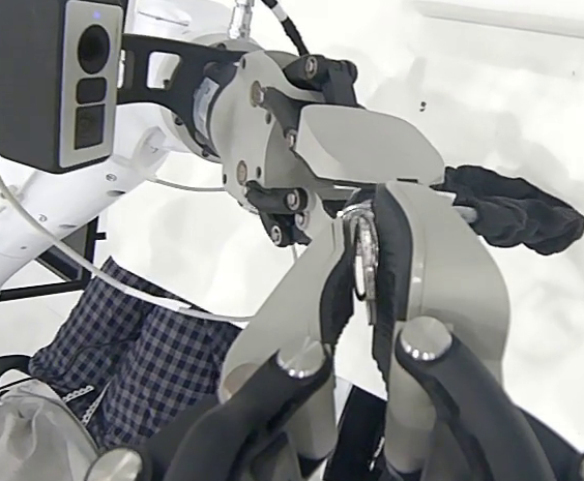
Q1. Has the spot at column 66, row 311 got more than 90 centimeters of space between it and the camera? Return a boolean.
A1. True

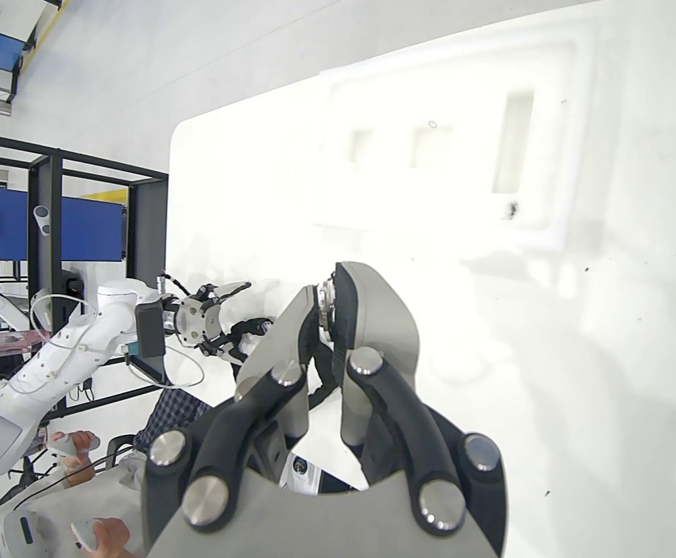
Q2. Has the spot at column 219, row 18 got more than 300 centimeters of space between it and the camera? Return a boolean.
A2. False

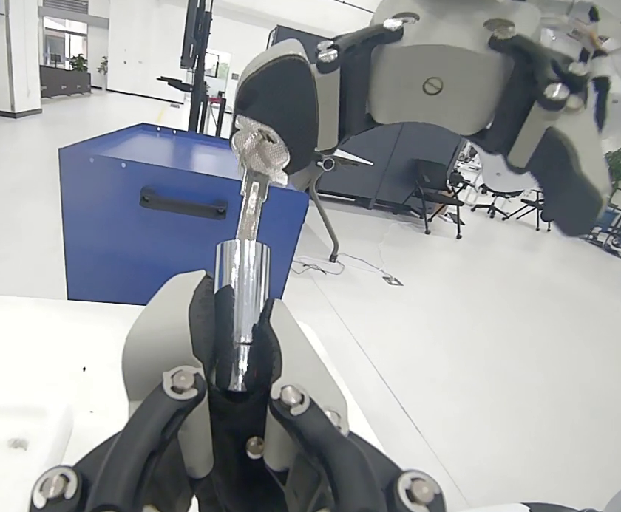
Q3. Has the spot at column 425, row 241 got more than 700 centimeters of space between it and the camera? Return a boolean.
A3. False

